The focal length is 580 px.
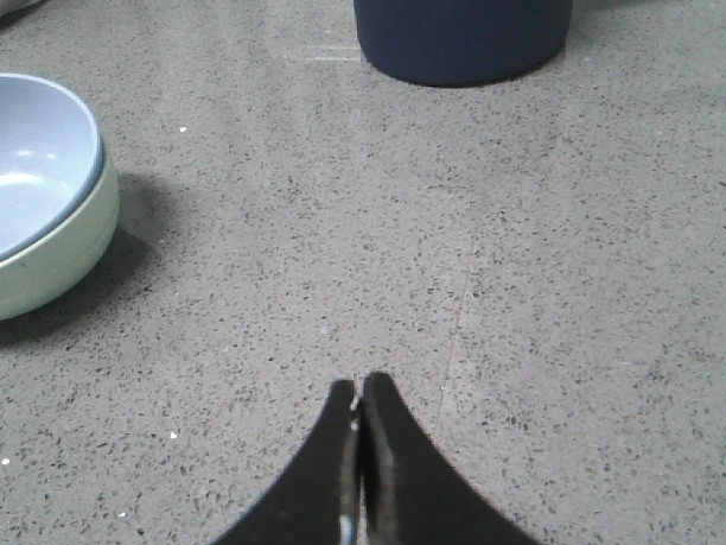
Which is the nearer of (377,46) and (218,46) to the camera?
(377,46)

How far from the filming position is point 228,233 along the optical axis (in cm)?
33.4

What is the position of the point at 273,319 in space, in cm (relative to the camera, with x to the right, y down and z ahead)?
(-4.4, 2.3, 28.9)

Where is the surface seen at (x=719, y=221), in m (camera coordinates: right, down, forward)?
(0.180, -0.026, 0.299)

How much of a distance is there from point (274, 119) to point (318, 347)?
19.9 cm

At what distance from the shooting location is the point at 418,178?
1.141 ft

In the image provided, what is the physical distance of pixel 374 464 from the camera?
0.086 meters

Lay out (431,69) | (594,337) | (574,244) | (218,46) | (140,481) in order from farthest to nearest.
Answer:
(218,46) → (431,69) → (574,244) → (594,337) → (140,481)

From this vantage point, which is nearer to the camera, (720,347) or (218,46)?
(720,347)

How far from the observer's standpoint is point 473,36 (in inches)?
14.86

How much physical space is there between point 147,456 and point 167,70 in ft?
1.099

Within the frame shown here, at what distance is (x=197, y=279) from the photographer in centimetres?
31.2

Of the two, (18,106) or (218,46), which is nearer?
(18,106)

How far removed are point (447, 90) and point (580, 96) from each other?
0.285 ft

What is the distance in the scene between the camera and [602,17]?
0.450 m

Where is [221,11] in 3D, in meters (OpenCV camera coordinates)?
(-0.131, -0.241, 0.536)

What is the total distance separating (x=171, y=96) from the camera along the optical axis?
443 millimetres

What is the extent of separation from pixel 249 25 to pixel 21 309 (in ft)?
1.099

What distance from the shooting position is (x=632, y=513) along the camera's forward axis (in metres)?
0.212

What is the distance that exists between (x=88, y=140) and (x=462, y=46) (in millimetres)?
236

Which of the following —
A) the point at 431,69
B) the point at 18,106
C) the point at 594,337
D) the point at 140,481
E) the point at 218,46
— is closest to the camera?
the point at 140,481

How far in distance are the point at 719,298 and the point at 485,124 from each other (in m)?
0.173

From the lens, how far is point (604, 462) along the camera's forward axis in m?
0.225
